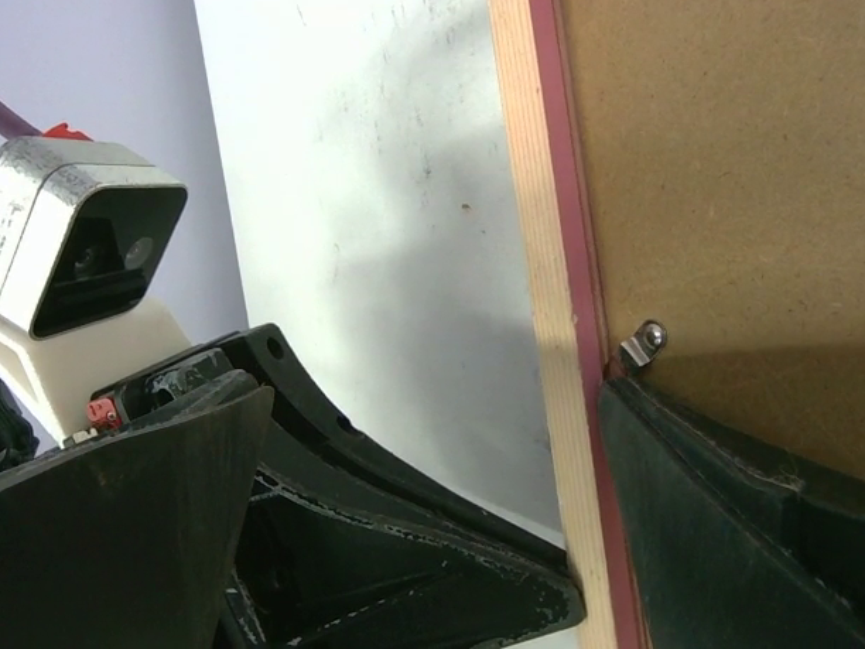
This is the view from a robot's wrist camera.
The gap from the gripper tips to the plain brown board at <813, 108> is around 0.096 m.
